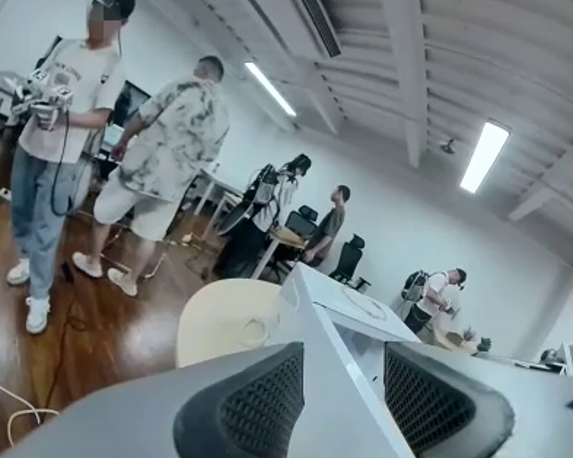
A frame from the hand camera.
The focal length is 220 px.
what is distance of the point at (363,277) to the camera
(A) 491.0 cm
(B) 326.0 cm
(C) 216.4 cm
B

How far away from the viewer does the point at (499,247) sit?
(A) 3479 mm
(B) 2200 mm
B

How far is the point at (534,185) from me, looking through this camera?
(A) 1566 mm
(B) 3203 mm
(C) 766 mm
A

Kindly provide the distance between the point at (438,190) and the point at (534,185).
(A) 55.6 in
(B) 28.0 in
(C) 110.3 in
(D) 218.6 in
A

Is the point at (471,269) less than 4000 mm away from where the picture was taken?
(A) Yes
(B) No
A

